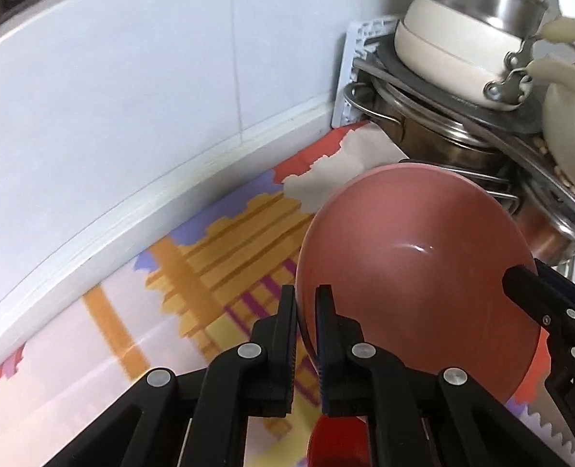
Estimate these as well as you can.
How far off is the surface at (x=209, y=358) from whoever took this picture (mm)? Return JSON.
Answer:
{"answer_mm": 234}
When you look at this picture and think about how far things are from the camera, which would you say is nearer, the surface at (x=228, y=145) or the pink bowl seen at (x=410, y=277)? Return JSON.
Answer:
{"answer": "pink bowl seen at (x=410, y=277)"}
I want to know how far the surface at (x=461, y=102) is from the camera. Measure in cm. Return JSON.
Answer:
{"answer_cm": 23.7}
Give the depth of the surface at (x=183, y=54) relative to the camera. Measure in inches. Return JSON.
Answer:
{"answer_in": 7.6}
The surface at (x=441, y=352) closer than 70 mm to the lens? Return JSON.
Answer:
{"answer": false}
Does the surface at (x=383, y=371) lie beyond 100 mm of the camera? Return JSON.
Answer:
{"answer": false}
